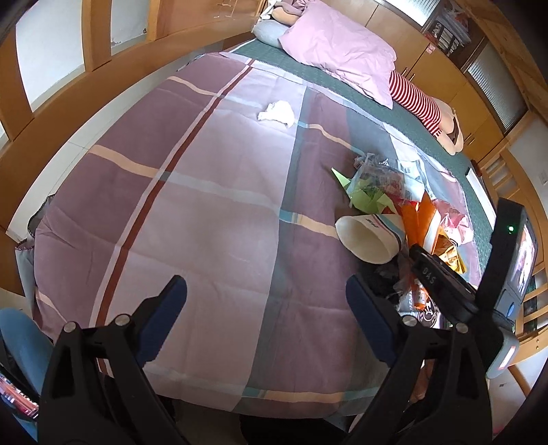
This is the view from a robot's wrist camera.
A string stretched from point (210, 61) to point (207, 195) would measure 37.6 centimeters.
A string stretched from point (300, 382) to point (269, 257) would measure 14.2 centimeters.
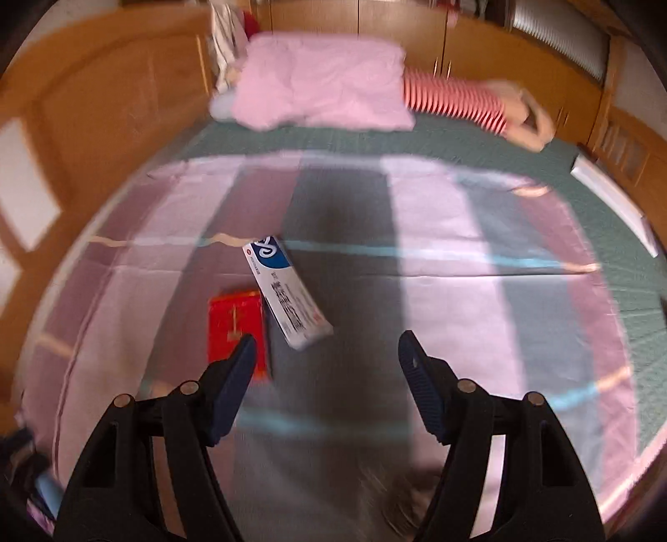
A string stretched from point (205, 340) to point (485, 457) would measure 25.8 centimeters.
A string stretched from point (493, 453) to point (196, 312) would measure 34.2 centimeters.
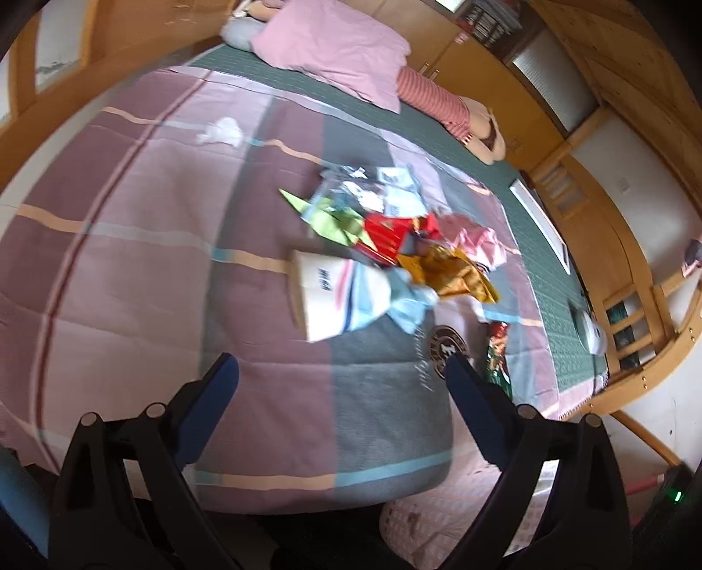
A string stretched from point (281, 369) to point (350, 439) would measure 9.0 centimeters.
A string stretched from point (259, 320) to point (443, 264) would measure 23.8 centimeters.
